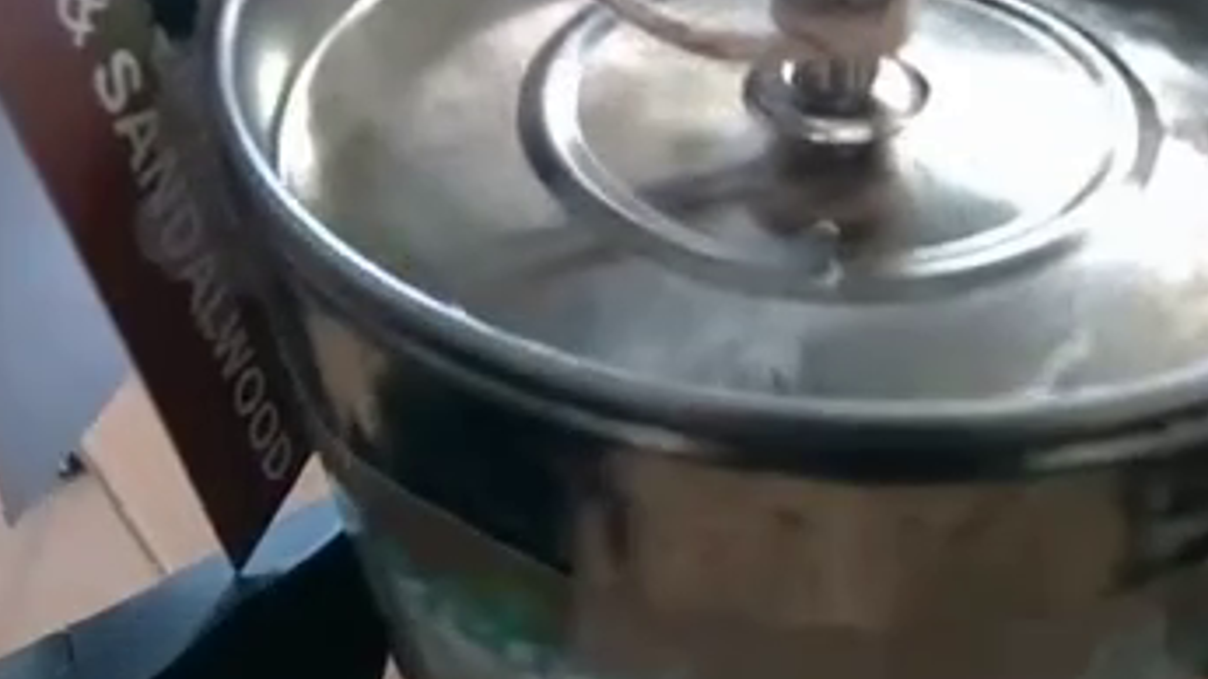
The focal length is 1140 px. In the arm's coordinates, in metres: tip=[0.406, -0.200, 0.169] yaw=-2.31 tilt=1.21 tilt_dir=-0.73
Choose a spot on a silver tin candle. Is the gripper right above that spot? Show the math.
Silver tin candle: pixel (831, 250)
Spot straight below the gripper: (852, 550)
Error right in the picture ≈ -0.005 m
Error up in the picture ≈ -0.017 m, ignoring height (the point only appears above the landing spot because of the viewpoint)
Picture right, in the arm's axes = (cos(yaw), sin(yaw)) = (cos(-2.31), sin(-2.31)) = (-0.674, -0.739)
Picture up, in the arm's axes = (-sin(yaw), cos(yaw)) = (0.739, -0.674)
Move = error right · picture right + error up · picture up = -0.005 · (-0.674, -0.739) + (-0.017) · (0.739, -0.674) = (-0.009, 0.015) m
Goal = tip + move = (0.406, -0.200) + (-0.009, 0.015) = (0.397, -0.185) m
Length of the move = √((-0.009)² + 0.015²) = 0.017 m
Lined up (within 0.02 m)? 0.017 < 0.02, so yes
